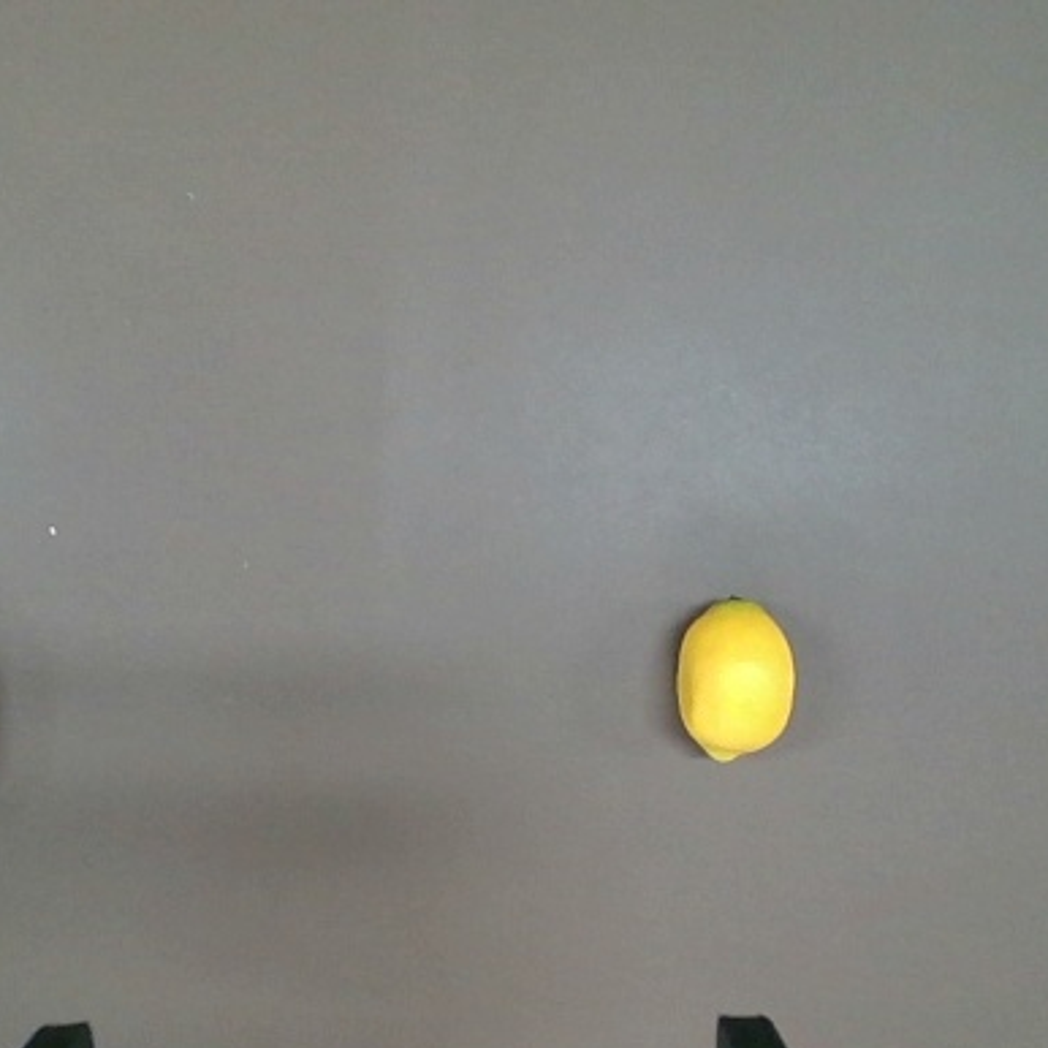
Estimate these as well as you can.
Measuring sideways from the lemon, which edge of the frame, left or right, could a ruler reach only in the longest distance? left
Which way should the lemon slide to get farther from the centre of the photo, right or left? right
